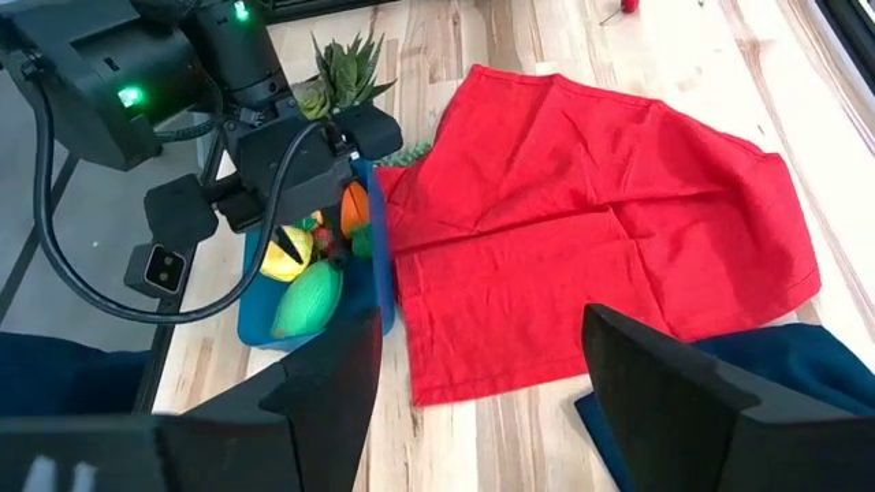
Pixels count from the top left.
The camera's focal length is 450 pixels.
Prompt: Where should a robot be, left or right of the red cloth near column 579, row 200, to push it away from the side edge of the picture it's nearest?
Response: right

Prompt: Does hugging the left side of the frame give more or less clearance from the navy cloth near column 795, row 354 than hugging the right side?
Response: more

